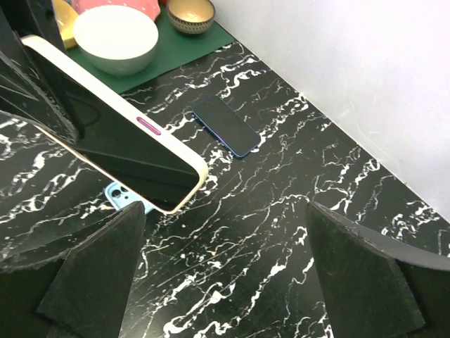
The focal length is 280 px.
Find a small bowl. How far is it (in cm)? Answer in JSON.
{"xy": [116, 36], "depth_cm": 56.9}
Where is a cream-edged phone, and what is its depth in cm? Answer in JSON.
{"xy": [171, 176], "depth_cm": 20.4}
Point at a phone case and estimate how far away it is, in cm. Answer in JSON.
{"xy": [125, 197], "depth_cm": 45.9}
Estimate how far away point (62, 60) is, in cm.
17.4
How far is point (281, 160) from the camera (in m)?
0.556
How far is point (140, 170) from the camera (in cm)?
21.3
